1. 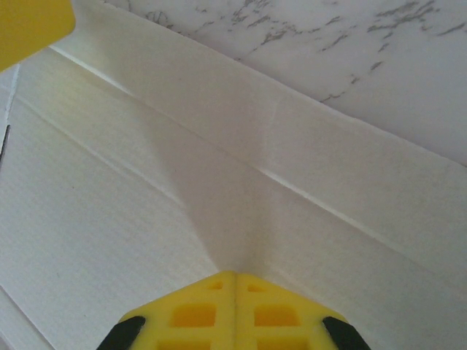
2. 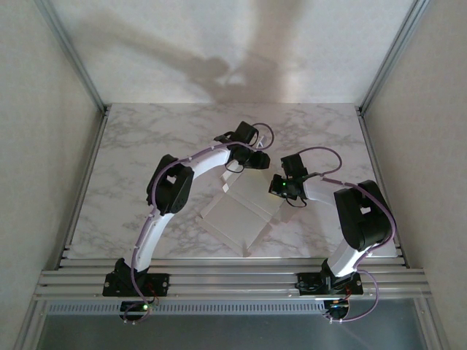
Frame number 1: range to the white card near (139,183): 11.1 cm.
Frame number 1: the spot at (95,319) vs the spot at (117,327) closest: The spot at (117,327).
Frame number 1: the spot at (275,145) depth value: 8.8 cm.
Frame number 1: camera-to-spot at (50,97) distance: 12.7 cm.
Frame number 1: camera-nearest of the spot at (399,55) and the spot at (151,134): The spot at (399,55).
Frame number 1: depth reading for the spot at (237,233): 9.6 cm.
